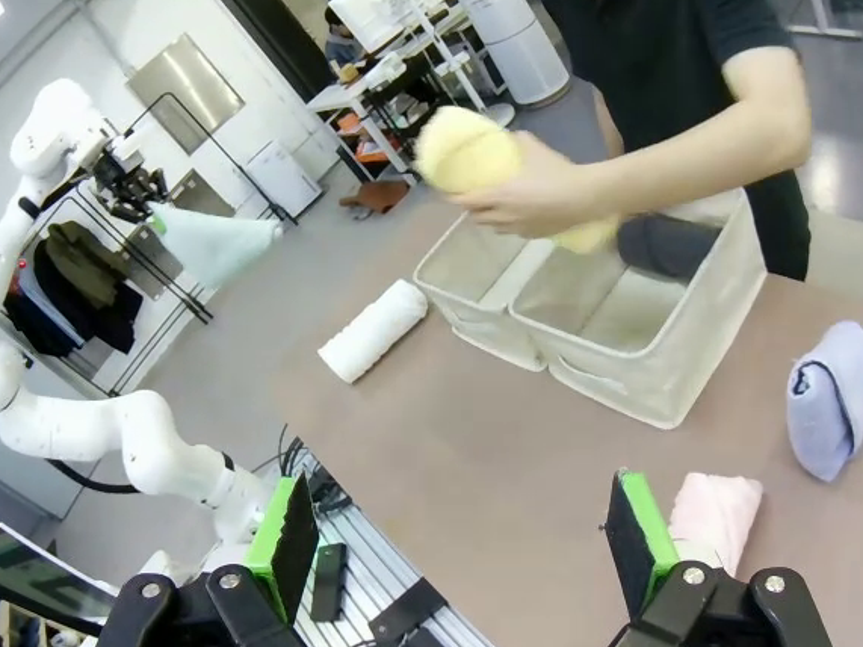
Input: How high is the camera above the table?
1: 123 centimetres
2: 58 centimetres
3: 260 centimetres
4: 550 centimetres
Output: 2: 58 centimetres
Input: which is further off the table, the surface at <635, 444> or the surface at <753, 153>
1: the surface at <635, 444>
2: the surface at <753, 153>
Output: 2: the surface at <753, 153>
